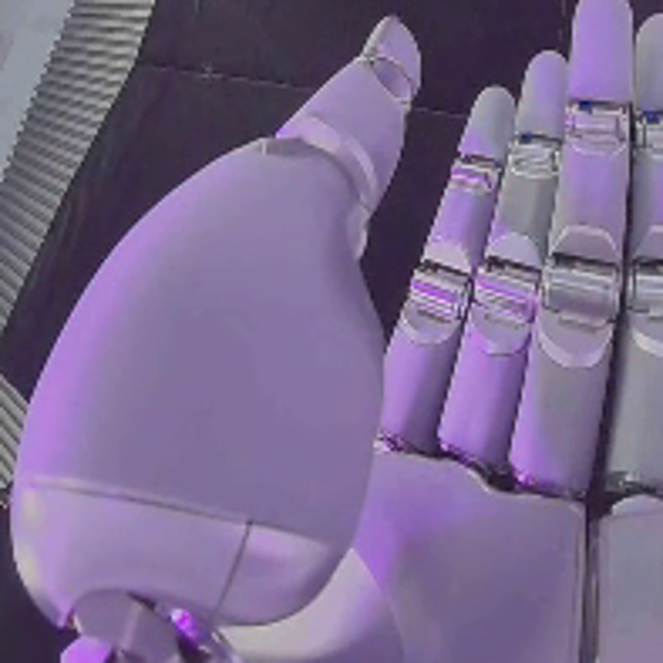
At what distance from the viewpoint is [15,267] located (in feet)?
4.105

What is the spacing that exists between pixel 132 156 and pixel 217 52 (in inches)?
11.62

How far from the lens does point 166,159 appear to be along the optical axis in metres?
0.976

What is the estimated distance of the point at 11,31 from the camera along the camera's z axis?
1.436 metres

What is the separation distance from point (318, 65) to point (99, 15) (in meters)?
0.961

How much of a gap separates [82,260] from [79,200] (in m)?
0.151

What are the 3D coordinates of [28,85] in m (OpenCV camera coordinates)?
(-1.147, -0.666, 1.369)

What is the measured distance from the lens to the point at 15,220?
1.287 m

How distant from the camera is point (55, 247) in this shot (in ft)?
3.503

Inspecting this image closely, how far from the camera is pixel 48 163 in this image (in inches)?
49.36

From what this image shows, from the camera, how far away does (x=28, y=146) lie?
1.309 m

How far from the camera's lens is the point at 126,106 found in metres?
1.061

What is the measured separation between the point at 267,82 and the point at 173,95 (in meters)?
0.277

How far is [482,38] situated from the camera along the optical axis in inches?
27.72

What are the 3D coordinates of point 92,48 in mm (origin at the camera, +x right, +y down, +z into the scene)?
(-799, -699, 1242)

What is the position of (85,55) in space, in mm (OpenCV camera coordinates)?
(-827, -685, 1250)
